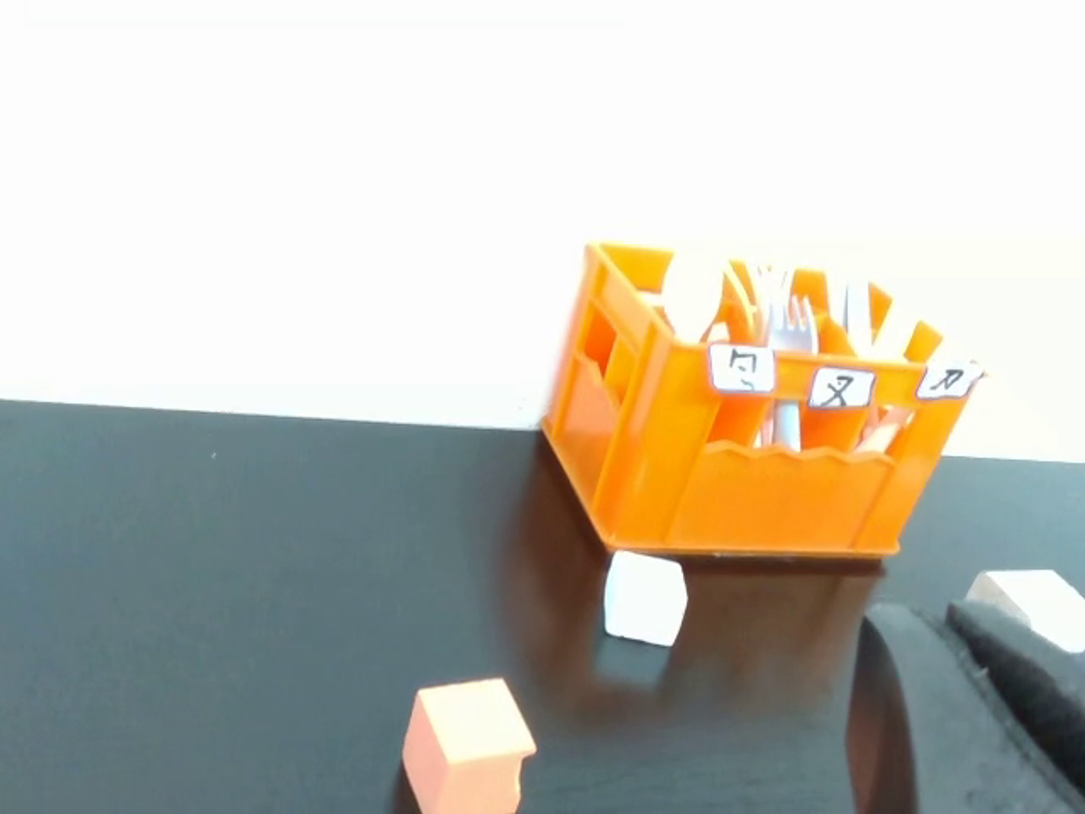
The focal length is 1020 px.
**Question:** Were the white charger block at (x=646, y=597) and the orange cube at (x=468, y=741) swapped, would the camera then see the orange cube at (x=468, y=741) to the right or left of the white charger block at (x=646, y=597)?
A. left
B. right
**Answer:** B

**Question:** Sorting objects by depth in ascending order, with depth measured from the camera, which comes first, the orange cube at (x=468, y=741) or the light grey fork at (x=792, y=329)?
A. the light grey fork
B. the orange cube
**Answer:** B

**Question:** As the camera sees it, on which side, left or right, is the light grey fork at (x=792, y=329) free to be touched without a sideways swipe also catching the orange cube at (x=468, y=741)?
A. right
B. left
**Answer:** A

**Question:** To touch the light grey fork at (x=792, y=329), would the camera have to travel farther than the orange cube at (x=468, y=741) is from it?
A. no
B. yes
**Answer:** B

